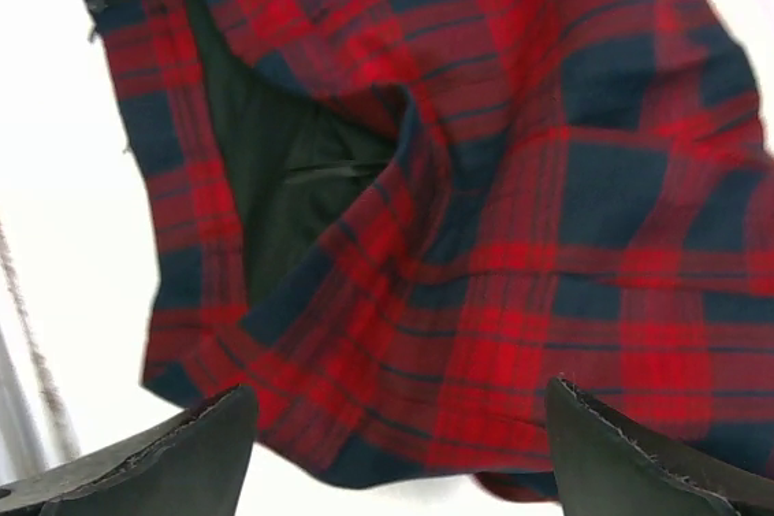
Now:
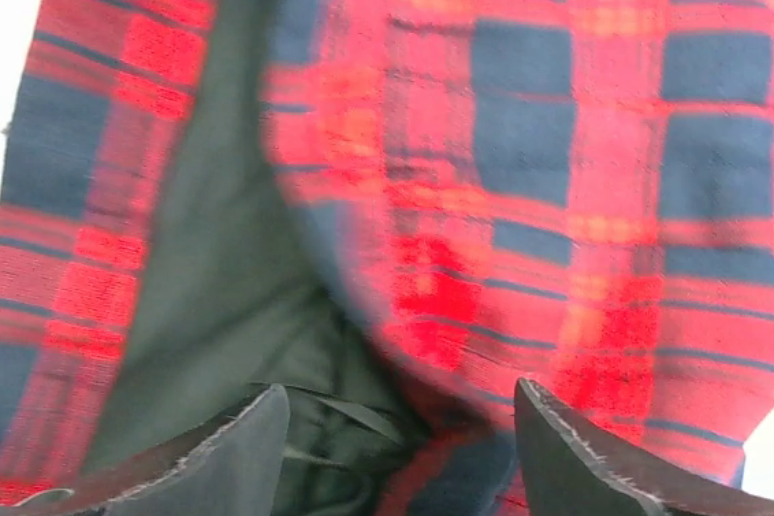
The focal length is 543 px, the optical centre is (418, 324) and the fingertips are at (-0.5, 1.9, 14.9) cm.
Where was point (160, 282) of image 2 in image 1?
[237, 171]
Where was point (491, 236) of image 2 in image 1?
[391, 8]
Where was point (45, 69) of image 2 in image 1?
[127, 95]
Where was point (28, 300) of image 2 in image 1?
[182, 220]
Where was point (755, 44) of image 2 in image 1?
out of view
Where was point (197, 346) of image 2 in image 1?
[271, 188]
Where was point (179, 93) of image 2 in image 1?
[192, 65]
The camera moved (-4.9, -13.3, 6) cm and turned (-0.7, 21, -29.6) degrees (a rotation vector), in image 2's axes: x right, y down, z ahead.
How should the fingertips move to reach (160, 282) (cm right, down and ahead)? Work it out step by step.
Same point in image 1: (237, 171)
Lens distortion: small
Without the rotation = (237, 171) rotated by (0.7, -21, 29.6) degrees = (114, -4)
Parallax in y = -4 - 282 = -286 px
Pixels from centre = -4 - 324 = -328 px
Depth = (focal length × move down - pixels from centre × move ahead) / parallax = (543 × (-13.3) - (-328) × 6) / (-286) = (-7221.9 - (-1968)) / (-286) = -5253.9 / (-286) = 18.4 cm
Right of the camera = (x - centre x) × depth / focal length = (160 - 418) × 18.4 / 543 = -8.7 cm
Down from the camera = (y - centre y) × depth / focal length = (282 - 324) × 18.4 / 543 = -1.4 cm
From the fingertips = (right, down, depth) - fingertips = (-8.7, -1.4, 18.4) - (-0.5, 1.9, 14.9) = (-8.2, -3.3, 3.5) cm
Is that point where the fingertips would close? no
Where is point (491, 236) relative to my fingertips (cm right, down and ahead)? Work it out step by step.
Same point in image 1: (391, 8)
Lens distortion: small
Without the rotation = (391, 8) rotated by (0.7, -21, 29.6) degrees = (363, -33)
Parallax in y = -33 - 236 = -269 px
Pixels from centre = -33 - 324 = -357 px
Depth = (focal length × move down - pixels from centre × move ahead) / parallax = (543 × (-13.3) - (-357) × 6) / (-269) = (-7221.9 - (-2142)) / (-269) = -5079.9 / (-269) = 18.9 cm
Right of the camera = (x - centre x) × depth / focal length = (491 - 418) × 18.9 / 543 = 2.5 cm
Down from the camera = (y - centre y) × depth / focal length = (236 - 324) × 18.9 / 543 = -3.1 cm
From the fingertips = (right, down, depth) - fingertips = (2.5, -3.1, 18.9) - (-0.5, 1.9, 14.9) = (3.0, -5.0, 4.0) cm
Is that point where the fingertips would close? no
